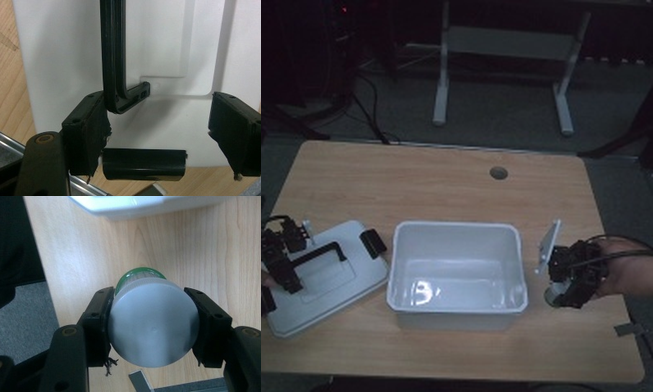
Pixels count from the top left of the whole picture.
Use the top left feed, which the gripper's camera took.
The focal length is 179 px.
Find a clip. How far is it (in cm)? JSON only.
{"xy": [143, 163], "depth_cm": 14.5}
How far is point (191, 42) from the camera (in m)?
0.125
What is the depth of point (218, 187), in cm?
18.8
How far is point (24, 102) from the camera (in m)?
0.163
